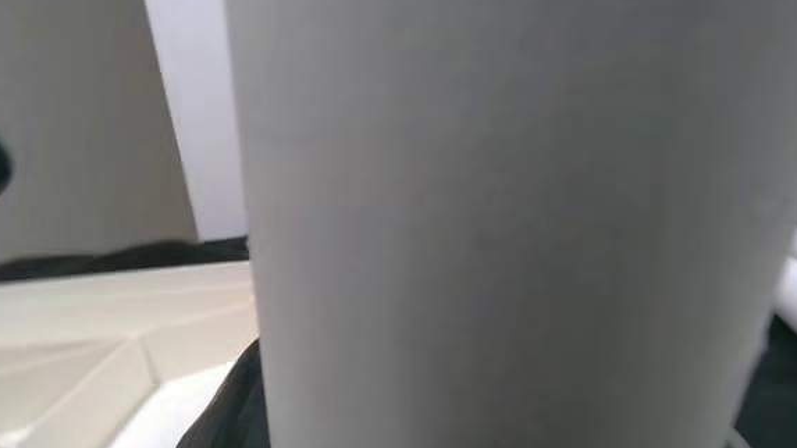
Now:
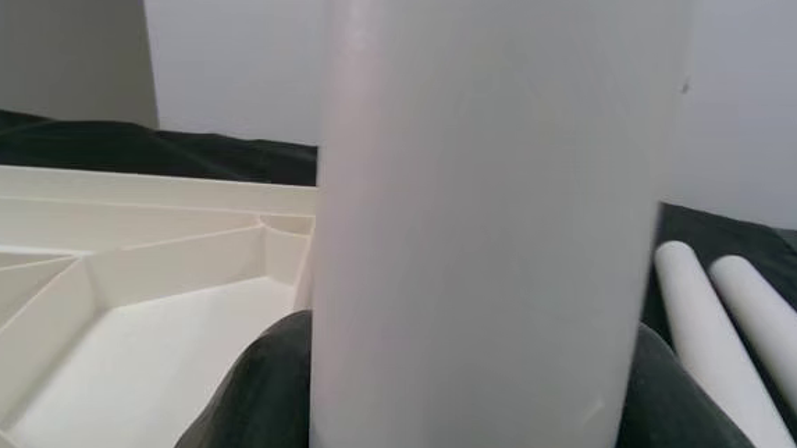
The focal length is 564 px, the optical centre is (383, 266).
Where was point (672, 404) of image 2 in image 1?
on the gripper
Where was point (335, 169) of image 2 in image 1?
moved
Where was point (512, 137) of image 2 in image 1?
out of view
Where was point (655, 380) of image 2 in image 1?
on the gripper
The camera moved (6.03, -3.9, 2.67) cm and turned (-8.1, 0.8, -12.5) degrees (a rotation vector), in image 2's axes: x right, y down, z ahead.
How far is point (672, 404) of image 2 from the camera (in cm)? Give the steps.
In image 1: it moves with the camera, so can't triangulate
Estimated depth ~ 6.1 cm
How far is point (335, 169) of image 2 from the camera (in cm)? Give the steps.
In image 1: it moved, so can't triangulate
Estimated depth ~ 5.8 cm
